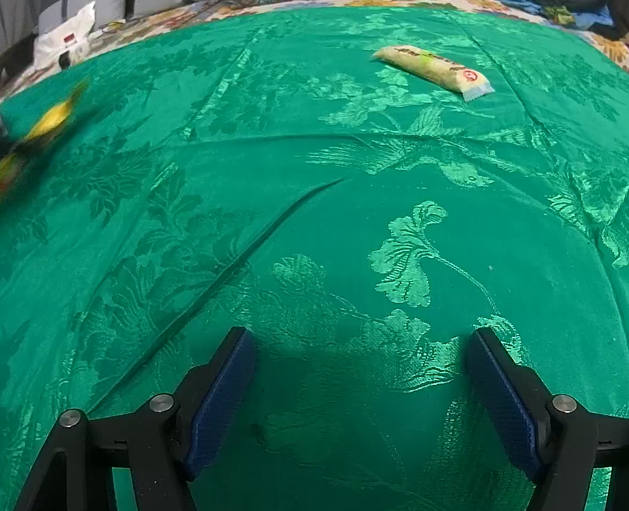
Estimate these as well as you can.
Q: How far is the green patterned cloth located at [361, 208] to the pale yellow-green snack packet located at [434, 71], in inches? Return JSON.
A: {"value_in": 5.9}
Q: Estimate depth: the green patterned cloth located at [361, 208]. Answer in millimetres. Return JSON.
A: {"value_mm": 161}
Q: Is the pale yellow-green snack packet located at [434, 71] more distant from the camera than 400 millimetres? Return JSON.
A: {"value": false}
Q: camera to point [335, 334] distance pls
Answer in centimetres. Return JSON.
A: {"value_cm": 12.6}
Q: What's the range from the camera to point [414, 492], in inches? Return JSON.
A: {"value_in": 3.5}
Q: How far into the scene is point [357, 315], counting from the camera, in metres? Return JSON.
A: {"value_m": 0.129}
